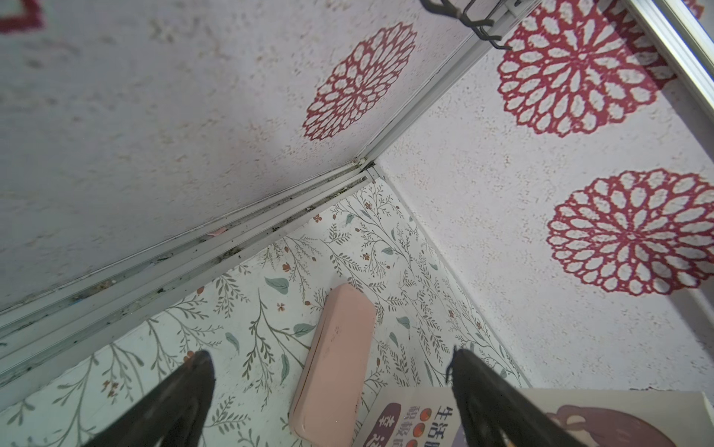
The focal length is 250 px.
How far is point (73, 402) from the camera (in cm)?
18.5
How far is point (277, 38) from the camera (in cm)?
17.0
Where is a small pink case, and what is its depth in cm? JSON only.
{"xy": [328, 393], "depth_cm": 26.5}
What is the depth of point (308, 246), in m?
0.370
